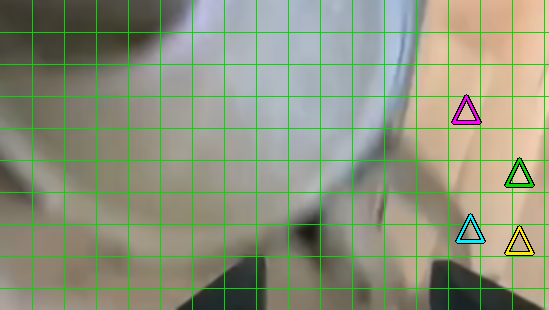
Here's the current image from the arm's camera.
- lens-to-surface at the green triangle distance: 12.2 in
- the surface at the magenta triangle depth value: 12.3 in
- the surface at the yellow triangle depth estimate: 11.6 in
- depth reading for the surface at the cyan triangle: 11.3 in
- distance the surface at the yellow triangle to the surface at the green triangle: 1.8 in
